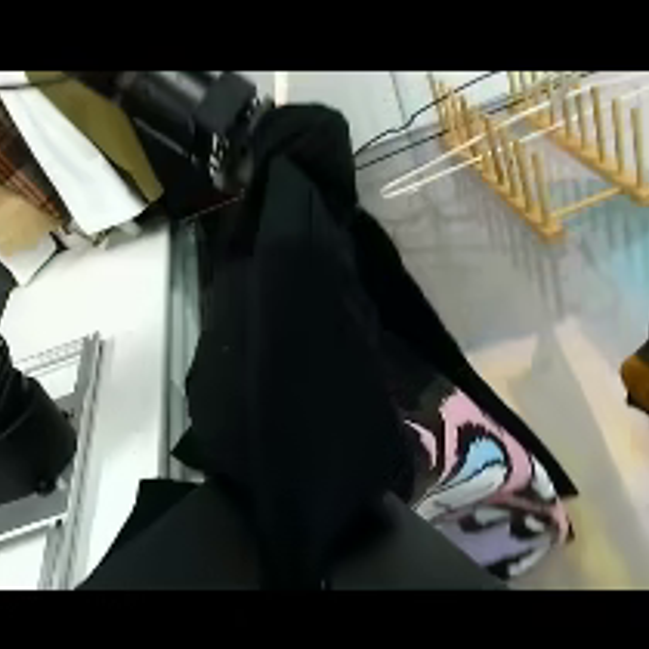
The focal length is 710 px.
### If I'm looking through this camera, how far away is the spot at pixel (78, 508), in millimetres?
631 millimetres.

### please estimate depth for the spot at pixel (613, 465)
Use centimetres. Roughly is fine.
50 centimetres.

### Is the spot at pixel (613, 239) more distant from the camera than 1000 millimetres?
No.

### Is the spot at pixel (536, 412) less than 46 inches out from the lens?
Yes.

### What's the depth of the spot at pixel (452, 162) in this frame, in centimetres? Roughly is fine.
96 centimetres.

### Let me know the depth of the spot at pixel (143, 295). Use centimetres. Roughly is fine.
94 centimetres.

